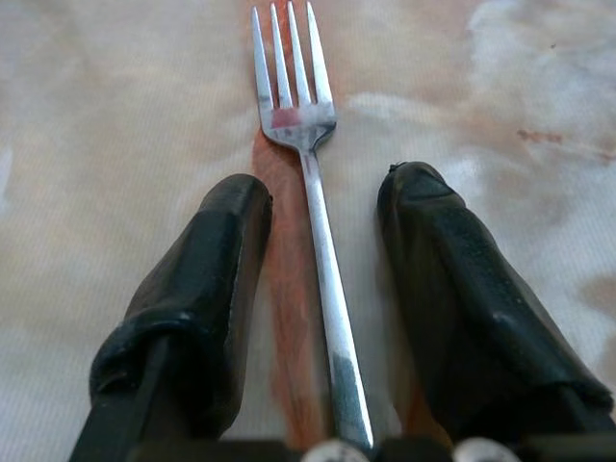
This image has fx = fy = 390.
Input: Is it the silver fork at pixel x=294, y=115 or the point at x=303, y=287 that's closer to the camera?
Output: the point at x=303, y=287
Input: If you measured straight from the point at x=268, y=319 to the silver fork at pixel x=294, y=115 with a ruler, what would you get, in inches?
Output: 2.5 inches
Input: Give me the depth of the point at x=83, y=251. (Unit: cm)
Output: 10.2 centimeters
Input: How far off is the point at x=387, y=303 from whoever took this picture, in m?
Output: 0.108 meters
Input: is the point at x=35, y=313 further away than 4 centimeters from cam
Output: yes
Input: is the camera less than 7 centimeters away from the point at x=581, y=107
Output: no
